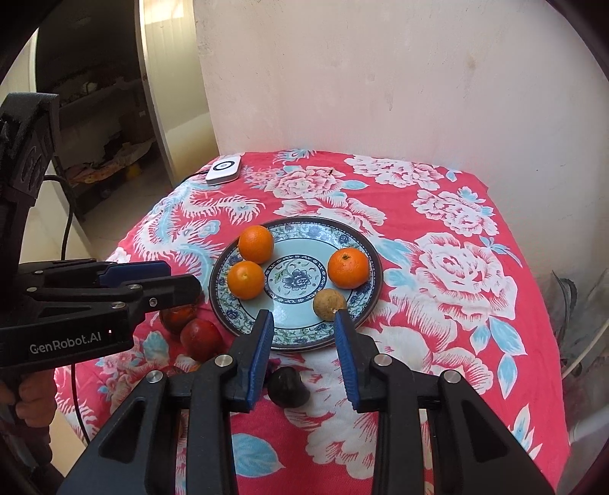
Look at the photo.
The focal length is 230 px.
[request] Tell me the distance from the camera to point (x=450, y=245). Tell me briefly.
[reply] Roughly 0.225 meters.
[request] how far is point (x=450, y=245) from point (x=432, y=81) in real life
Tell me briefly.
[reply] Somewhere around 0.295 meters.
[request] Range to point (x=426, y=349)? Tell me briefly.
[reply] 0.145 meters, roughly.
[request] From the camera, how far is point (x=471, y=91)? Tell me briefly.
[reply] Its depth is about 0.254 meters.
[request] Quick one: depth of point (x=338, y=276)? Tell me briefly.
[reply] It's roughly 0.179 meters from the lens.
[request] Is point (x=474, y=294) in front of point (x=388, y=180), as seen from the camera?
[reply] yes
